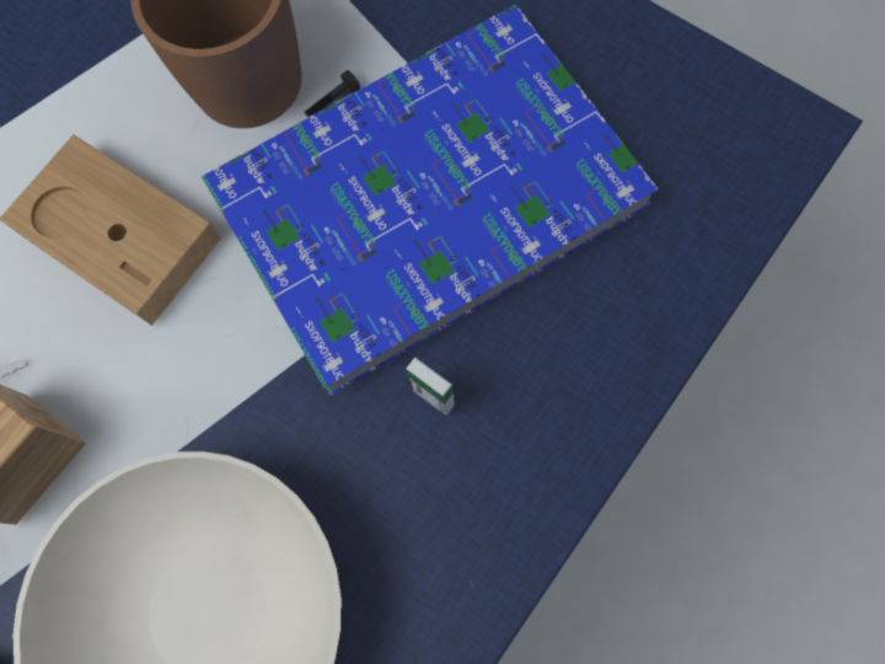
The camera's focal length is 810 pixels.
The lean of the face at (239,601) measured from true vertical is 90 deg.
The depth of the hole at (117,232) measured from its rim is 12 millimeters.
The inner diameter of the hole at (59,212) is 33 millimeters.
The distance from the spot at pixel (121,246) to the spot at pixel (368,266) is 144 millimeters.
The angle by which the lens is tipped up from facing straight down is 17 deg.
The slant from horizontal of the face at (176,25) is 85 deg.
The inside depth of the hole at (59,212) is 4 millimeters.
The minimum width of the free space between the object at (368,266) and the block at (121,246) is 9 millimeters.
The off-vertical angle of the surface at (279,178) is 90 deg.
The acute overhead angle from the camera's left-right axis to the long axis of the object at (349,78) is 41 deg.
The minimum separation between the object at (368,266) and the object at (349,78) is 7 millimeters.
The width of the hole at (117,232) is 11 millimeters.
